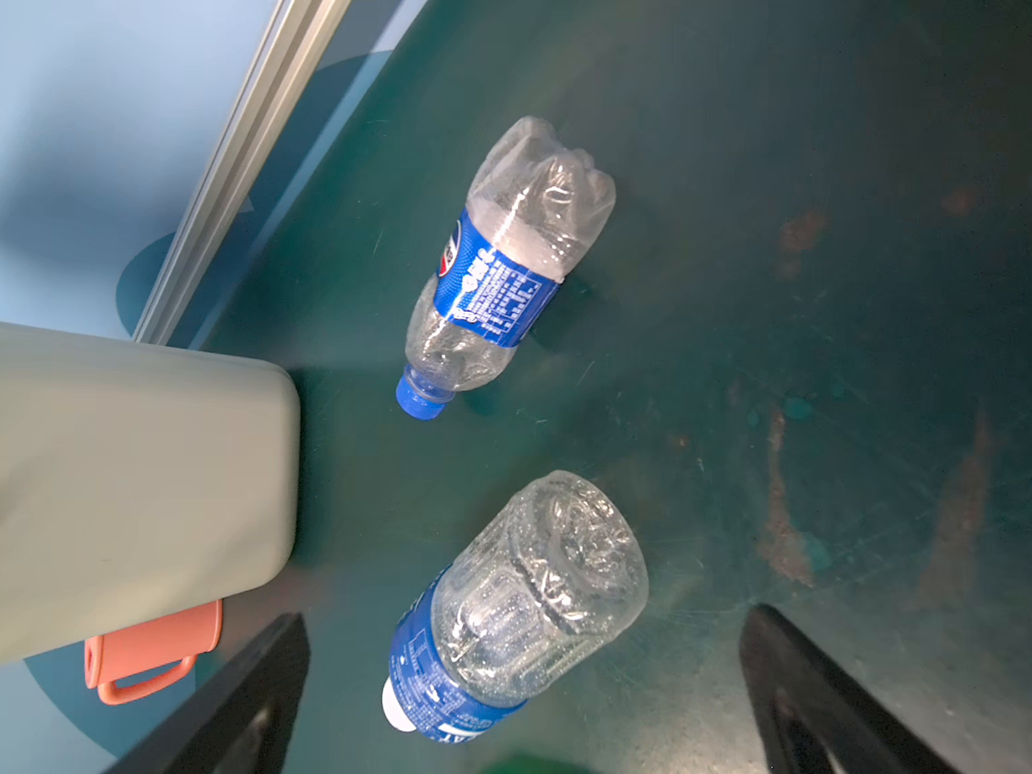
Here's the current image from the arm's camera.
Q: If the picture were mirrored vertically, on which side of the blue-labelled bottle seen at 541,201 would the pink cup show up, right or left?
A: Left.
Q: If a marble started at the pink cup and rolled straight toward the left edge of the photo, would it cross the photo's centre line?
A: No.
Q: Would the pink cup need a longer hook than the blue-labelled bottle seen at 541,201 to pull it in to the camera?
A: Yes.
Q: If they were exactly equal in size, which would fill less of the frame: the pink cup or the blue-labelled bottle seen at 541,201?
A: The pink cup.
